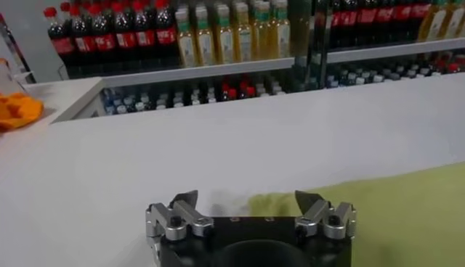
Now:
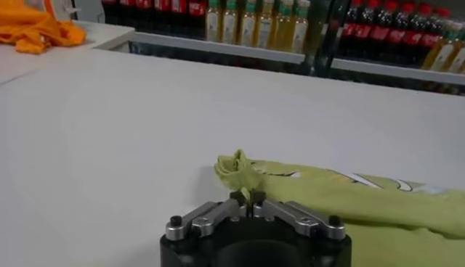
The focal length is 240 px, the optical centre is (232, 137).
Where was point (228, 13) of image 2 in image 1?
[202, 33]
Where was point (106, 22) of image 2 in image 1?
[69, 75]
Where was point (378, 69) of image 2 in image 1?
[375, 53]
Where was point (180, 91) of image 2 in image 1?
[183, 161]
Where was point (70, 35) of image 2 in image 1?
[22, 111]
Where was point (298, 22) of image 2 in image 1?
[279, 24]
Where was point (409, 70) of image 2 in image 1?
[406, 46]
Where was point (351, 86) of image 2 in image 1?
[380, 90]
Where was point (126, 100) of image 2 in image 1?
[114, 203]
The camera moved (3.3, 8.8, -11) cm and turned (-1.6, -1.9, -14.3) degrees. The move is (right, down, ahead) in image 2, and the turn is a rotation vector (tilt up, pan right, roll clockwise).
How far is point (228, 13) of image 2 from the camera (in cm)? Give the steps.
Same point in image 1: (202, 33)
Lens distortion: small
Without the rotation = (202, 33) rotated by (1.6, 1.9, 14.3) degrees = (237, 22)
Disparity in x = 237 - 228 = 9 px, too small to triangulate
Depth by eye ≈ 96.5 cm
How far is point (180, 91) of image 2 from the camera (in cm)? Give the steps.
Same point in image 1: (183, 161)
Lens distortion: small
Without the rotation = (183, 161) rotated by (1.6, 1.9, 14.3) degrees = (188, 142)
Disparity in y = 142 - 91 = 51 px
Pixels from centre = 142 - 137 = 5 px
Depth = (focal length × move down - pixels from centre × move ahead) / disparity = (240 × 8.8 - 5 × (-11)) / 51 = (2112 - (-55)) / 51 = 2167 / 51 = 42.5 cm
